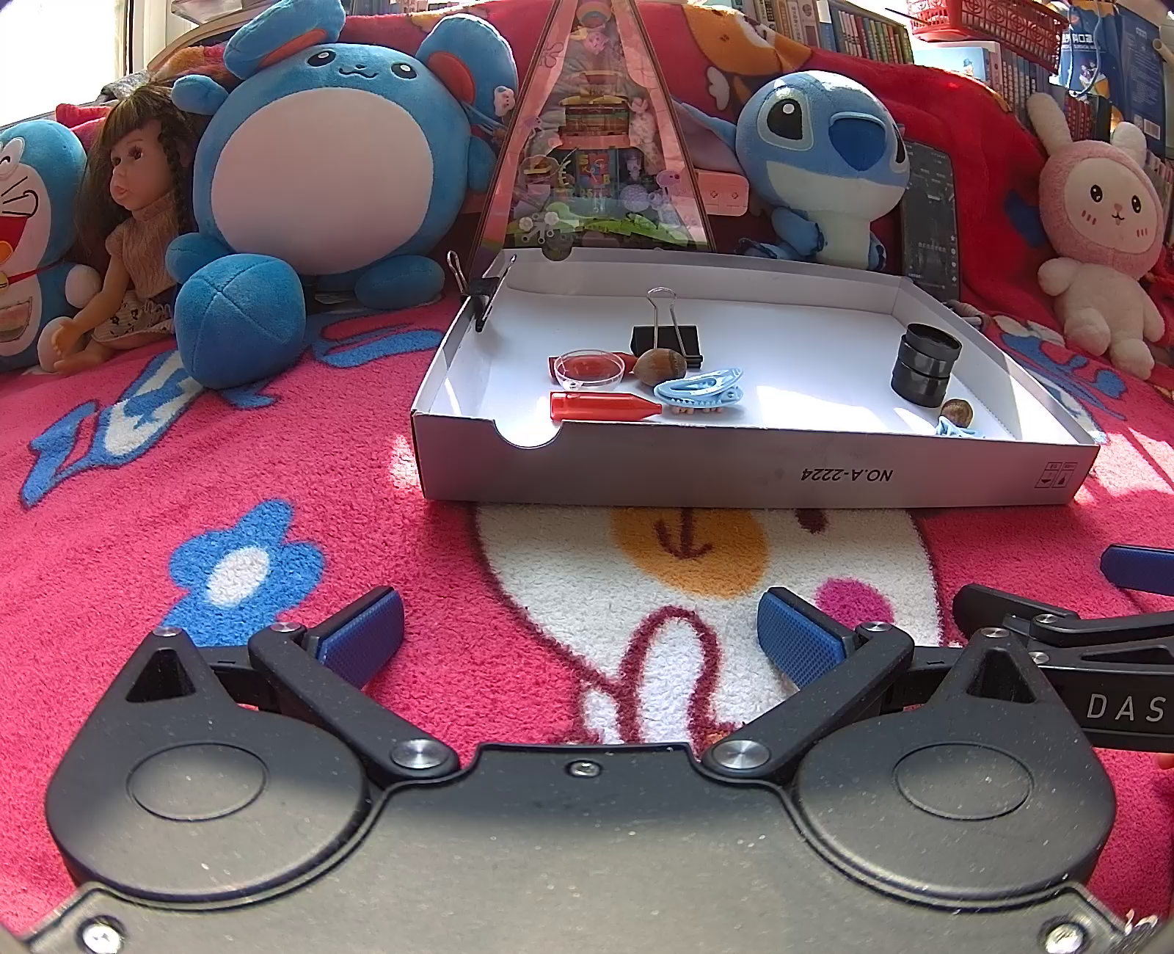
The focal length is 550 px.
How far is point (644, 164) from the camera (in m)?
0.33
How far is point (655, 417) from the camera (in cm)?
23.0
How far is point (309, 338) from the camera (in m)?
0.30
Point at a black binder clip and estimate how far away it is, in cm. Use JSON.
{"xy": [666, 340], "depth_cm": 26.5}
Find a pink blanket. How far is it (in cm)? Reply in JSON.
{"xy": [456, 558], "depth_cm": 16.6}
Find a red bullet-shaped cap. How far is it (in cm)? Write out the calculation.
Pixel: (602, 406)
Edge pixels: (550, 407), (661, 406)
Size in pixels = √((661 - 550)² + (407 - 406)²) = 111 px
Real size ≈ 4.5 cm
Distance = focal length · real size / size in pixels = 550 · 4.5 / 111 = 22.3 cm
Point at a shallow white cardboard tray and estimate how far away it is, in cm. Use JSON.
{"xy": [734, 478], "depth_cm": 17.6}
